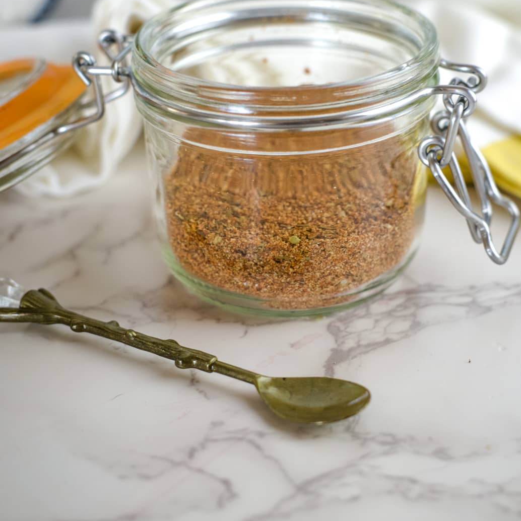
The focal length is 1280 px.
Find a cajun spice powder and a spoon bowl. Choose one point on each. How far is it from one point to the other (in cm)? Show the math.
Cajun spice powder: pixel (293, 214), depth ≈ 36.8 cm
Spoon bowl: pixel (312, 398), depth ≈ 35.1 cm
Gap in the image plane ≈ 5.0 cm
Depth gap = 36.8 - 35.1 = 1.7 cm
Straight-line distance = sqrt(gap in the image plane^2 + depth gap^2) = sqrt(5.0^2 + 1.7^2) = 5.3 cm
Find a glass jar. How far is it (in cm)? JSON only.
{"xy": [287, 144], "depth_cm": 36.2}
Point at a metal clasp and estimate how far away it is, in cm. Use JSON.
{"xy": [477, 164], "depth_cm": 39.8}
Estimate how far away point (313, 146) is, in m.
0.364
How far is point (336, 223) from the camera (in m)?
0.371
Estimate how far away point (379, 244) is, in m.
0.382
